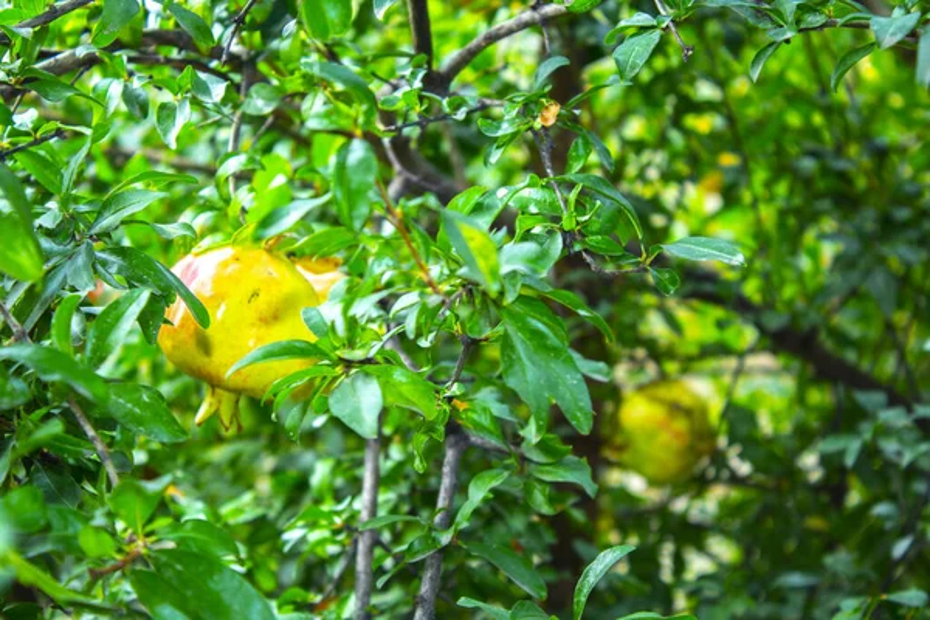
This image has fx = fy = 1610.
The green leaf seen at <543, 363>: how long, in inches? 2.3 inches
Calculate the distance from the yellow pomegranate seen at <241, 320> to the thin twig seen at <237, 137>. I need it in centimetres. 14.5 centimetres
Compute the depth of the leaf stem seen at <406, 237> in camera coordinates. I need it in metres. 0.633 metres
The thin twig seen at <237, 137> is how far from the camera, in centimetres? 89.6 centimetres
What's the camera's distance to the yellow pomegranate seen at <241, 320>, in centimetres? 79.2 centimetres
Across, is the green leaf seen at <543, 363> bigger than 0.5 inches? Yes
